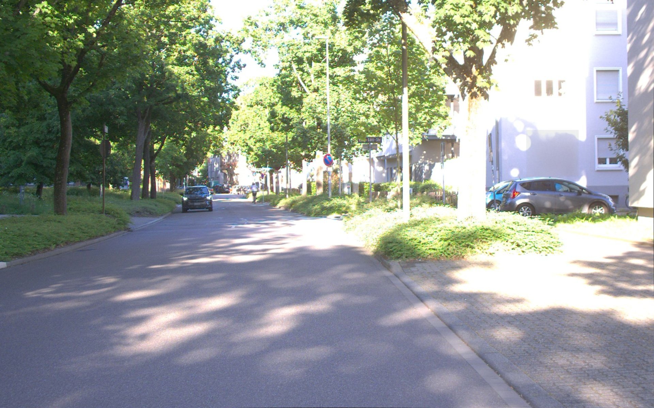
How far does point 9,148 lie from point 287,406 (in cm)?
5946

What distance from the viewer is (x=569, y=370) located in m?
9.10

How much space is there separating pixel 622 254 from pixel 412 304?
7594 mm

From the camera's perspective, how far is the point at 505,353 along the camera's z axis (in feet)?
32.7

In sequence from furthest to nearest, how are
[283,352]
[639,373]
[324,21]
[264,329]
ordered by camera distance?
1. [324,21]
2. [264,329]
3. [283,352]
4. [639,373]

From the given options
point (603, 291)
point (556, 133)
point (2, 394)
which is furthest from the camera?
point (556, 133)

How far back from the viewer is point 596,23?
175 ft

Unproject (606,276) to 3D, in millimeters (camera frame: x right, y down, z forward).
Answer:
(3984, 1078, 16520)

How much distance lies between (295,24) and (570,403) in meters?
62.5

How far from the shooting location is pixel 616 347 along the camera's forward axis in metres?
10.2

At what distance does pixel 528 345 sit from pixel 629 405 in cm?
273

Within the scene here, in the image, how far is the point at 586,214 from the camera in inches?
1330

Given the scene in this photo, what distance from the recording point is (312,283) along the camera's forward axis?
54.9ft

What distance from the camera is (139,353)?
9.92 meters

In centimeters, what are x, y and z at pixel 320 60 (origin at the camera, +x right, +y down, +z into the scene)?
(-26, -817, 6861)

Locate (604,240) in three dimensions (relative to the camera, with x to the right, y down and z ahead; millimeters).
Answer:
(5961, 862, 24870)

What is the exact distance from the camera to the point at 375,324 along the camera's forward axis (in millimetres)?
12226

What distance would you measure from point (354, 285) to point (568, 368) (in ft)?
24.1

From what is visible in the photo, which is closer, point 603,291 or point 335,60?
point 603,291

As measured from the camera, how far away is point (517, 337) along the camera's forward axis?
432 inches

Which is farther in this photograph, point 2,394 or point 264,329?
point 264,329

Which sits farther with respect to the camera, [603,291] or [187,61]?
[187,61]

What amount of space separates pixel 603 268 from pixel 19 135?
51.6m
